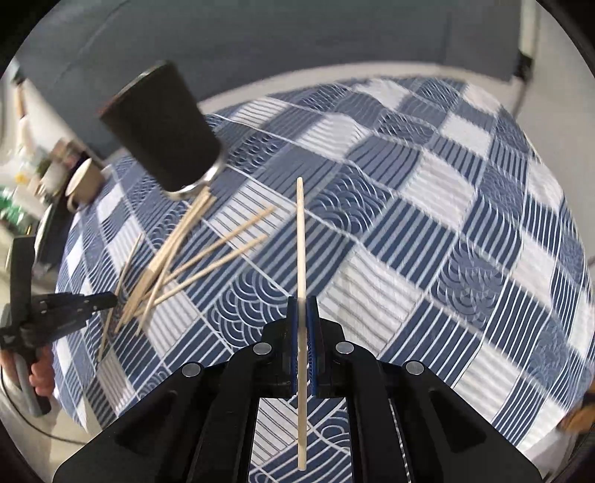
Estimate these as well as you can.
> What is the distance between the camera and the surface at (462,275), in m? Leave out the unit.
0.160
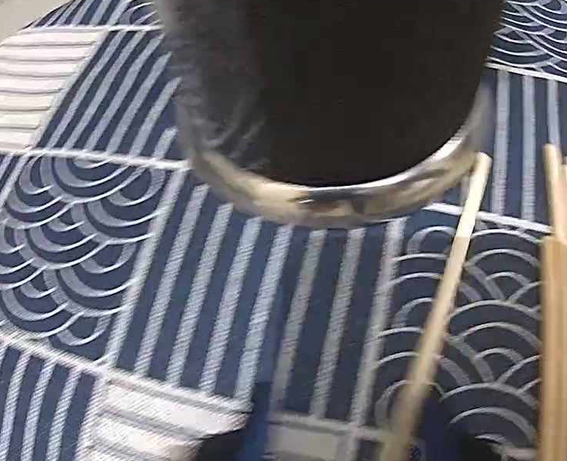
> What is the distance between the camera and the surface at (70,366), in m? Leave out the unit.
0.136
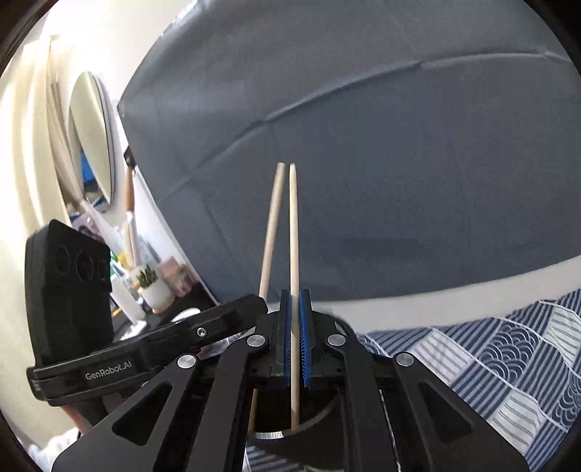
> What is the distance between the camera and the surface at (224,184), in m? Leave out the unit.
0.351
